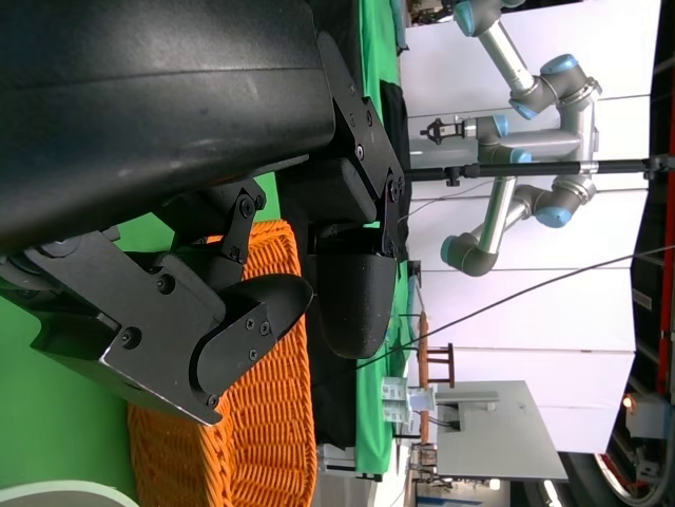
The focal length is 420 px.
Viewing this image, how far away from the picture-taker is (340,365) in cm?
92.2

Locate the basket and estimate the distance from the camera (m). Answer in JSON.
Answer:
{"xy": [264, 443], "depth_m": 0.444}

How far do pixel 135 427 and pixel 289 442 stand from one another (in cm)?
19.1

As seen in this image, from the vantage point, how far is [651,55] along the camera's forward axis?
5.298 ft

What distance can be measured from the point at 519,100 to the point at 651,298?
13.050 feet

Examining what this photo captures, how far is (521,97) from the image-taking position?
4.846 ft

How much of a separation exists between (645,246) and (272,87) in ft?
17.141

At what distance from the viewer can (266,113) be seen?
0.077m

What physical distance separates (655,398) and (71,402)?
15.926 feet

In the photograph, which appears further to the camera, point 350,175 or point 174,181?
point 350,175

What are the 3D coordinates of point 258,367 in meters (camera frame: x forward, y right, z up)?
(0.435, -0.090, -0.118)

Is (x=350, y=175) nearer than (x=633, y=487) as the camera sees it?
Yes

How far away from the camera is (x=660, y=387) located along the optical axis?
3841 mm

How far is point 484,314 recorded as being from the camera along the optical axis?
202.2cm

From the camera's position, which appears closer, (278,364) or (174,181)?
(174,181)

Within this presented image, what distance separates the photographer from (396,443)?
1251 millimetres

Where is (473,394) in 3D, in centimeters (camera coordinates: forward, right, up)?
(152.2, 47.4, -51.5)

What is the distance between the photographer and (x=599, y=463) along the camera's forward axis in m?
4.515
